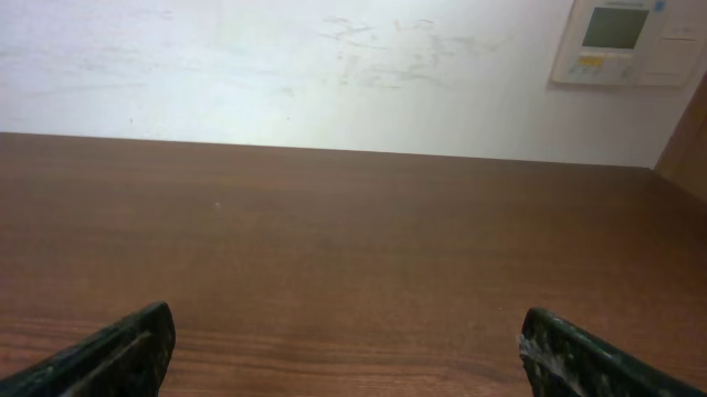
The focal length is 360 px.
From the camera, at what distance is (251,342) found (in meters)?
0.284

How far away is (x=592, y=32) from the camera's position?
1.723 feet

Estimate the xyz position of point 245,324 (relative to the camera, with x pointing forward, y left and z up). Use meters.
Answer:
(0.298, 0.087, -0.107)

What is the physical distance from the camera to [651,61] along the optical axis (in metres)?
0.548

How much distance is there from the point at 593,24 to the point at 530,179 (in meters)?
0.240

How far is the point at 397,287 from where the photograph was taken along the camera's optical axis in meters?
0.347

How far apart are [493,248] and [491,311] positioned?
0.101 m

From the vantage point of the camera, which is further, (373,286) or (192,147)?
(192,147)

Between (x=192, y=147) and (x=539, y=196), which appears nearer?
(x=539, y=196)

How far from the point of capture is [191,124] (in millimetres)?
605

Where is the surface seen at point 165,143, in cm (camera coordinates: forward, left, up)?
(60.8, 31.6, 9.0)

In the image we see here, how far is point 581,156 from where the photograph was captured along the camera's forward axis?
0.636 m

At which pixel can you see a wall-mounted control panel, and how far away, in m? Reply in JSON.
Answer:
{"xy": [624, 42], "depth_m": 0.533}

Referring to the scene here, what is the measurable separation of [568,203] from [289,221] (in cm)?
39.6

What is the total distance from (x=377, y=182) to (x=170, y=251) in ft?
0.953

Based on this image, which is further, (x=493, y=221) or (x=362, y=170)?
(x=362, y=170)

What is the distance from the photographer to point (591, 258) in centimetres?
40.6

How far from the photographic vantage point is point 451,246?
1.345ft
